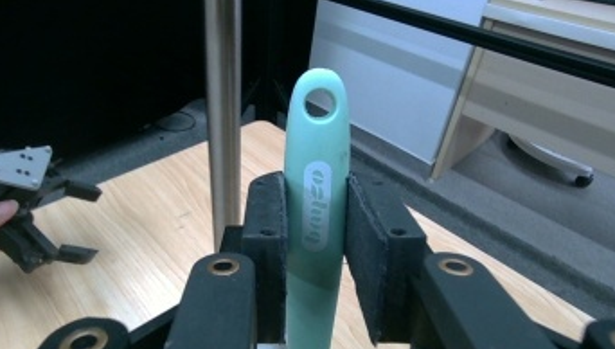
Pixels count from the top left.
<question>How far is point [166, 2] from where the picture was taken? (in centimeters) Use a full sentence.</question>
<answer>Relative to the camera, point [166, 2] sits at a depth of 153 centimeters.</answer>
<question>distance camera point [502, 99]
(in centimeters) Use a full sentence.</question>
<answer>Along the camera's viewing axis, point [502, 99] is 143 centimeters out.</answer>
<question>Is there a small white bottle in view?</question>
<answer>nope</answer>
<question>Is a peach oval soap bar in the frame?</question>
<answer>nope</answer>
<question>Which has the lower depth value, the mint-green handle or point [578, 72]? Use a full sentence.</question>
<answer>In the comparison between the mint-green handle and point [578, 72], the closer to the camera is the mint-green handle.</answer>
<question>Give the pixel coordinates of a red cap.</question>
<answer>I can't answer that: there isn't a red cap in the photo.</answer>
